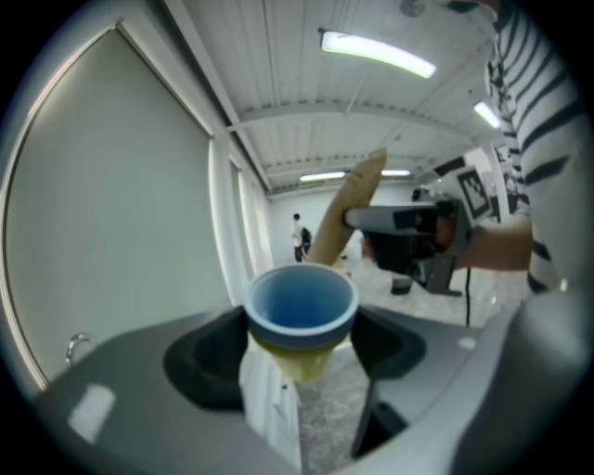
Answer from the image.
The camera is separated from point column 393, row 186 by 4.03 meters.
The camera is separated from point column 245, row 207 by 2.29 meters.
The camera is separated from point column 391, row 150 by 2.85 meters.
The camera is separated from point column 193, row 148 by 1.00 meters.
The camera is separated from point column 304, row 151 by 2.65 meters.
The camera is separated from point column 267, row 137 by 2.00 meters.
